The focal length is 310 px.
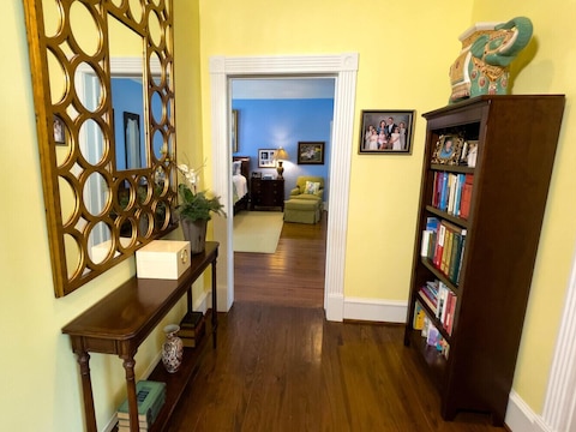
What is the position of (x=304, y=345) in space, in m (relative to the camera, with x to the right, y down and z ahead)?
(0.11, 0.98, 2.39)

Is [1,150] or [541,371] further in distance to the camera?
[541,371]

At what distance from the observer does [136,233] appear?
1.57m

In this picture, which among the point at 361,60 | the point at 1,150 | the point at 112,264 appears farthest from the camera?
the point at 361,60

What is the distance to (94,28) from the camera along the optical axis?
1.22 meters

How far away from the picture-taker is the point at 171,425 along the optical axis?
1615mm

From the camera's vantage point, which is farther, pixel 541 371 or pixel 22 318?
pixel 541 371

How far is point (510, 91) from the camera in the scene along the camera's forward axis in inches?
76.1

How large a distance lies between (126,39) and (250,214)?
563 cm

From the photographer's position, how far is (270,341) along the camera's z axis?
2.40 meters

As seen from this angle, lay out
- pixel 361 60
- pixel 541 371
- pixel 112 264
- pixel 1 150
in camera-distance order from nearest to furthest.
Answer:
pixel 1 150 → pixel 112 264 → pixel 541 371 → pixel 361 60

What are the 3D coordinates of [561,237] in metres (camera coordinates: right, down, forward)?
(1.21, 0.09, 1.50)

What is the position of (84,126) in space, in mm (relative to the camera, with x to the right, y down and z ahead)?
(-800, -350, 1167)

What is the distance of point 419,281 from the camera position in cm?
235

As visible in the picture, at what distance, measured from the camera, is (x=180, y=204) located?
80.6 inches

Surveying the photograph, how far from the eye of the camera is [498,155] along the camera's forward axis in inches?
59.5

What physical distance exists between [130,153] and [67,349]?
3.02ft

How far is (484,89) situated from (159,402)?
2.28m

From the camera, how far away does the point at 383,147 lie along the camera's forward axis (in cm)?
251

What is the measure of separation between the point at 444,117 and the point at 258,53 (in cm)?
142

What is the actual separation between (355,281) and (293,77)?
176cm

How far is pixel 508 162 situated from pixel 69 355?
2.03 m

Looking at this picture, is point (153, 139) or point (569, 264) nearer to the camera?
point (569, 264)
